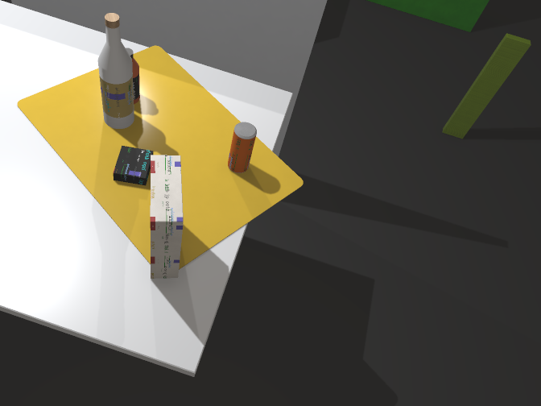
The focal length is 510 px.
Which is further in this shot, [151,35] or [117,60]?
[151,35]

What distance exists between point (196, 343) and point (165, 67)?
0.807m

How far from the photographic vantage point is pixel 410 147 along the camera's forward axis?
260.1 cm

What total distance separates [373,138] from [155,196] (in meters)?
1.840

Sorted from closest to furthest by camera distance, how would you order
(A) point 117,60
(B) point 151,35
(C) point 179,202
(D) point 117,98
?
(C) point 179,202, (A) point 117,60, (D) point 117,98, (B) point 151,35

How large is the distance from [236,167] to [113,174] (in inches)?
11.43

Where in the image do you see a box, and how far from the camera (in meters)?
[133,165], 1.192 meters

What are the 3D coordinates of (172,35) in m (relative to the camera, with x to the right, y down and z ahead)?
(-0.325, -0.558, 1.693)

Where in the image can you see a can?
(241, 147)

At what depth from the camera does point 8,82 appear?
1.307 m

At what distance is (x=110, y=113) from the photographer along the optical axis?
1.243 metres

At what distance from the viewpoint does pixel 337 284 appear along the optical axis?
2.070 metres

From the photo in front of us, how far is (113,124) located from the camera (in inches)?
50.03

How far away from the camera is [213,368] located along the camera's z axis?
1.782 metres

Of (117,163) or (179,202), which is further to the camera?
(117,163)

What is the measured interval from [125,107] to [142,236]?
13.13 inches

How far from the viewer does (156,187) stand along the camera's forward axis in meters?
0.935

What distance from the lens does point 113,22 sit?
1.058m

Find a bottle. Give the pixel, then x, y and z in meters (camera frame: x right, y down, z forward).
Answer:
[116,77], at (-0.350, -0.284, 1.149)

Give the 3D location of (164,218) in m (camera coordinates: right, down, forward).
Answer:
(-0.187, 0.028, 0.900)
